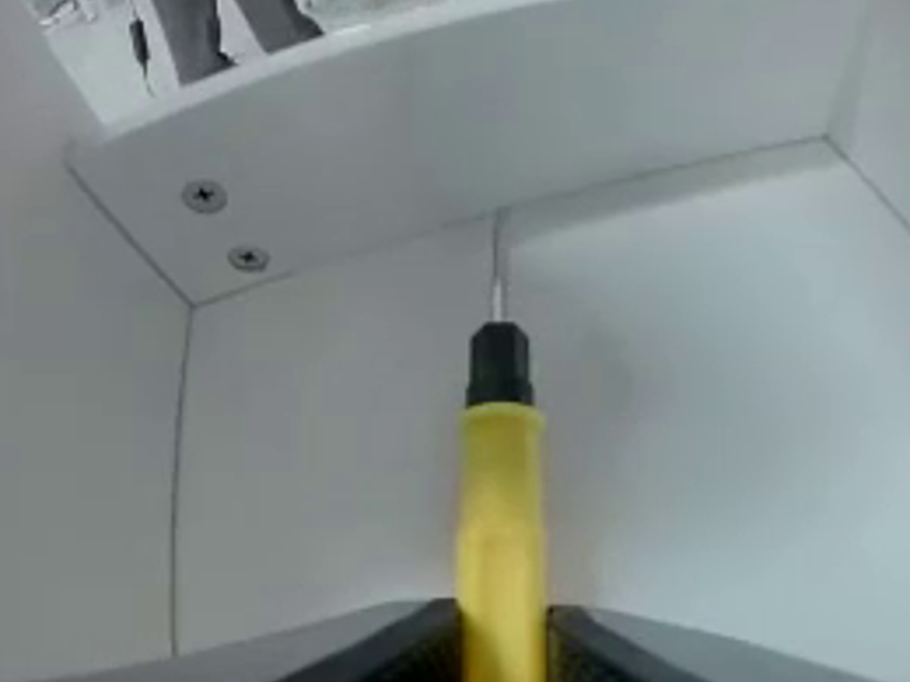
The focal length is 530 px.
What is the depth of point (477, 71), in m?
0.14
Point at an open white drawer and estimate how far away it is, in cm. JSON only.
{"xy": [806, 379], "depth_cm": 15.3}
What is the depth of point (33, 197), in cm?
11.5
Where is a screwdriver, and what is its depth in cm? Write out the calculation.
Position in the image: (498, 589)
Edges: (456, 543), (544, 543)
Size in pixels = 544 − 456 = 88 px
True size ≈ 1.9 cm
Distance = focal length × true size ÷ size in pixels = 530 × 1.9 ÷ 88 = 11.4 cm
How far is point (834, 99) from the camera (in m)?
0.18
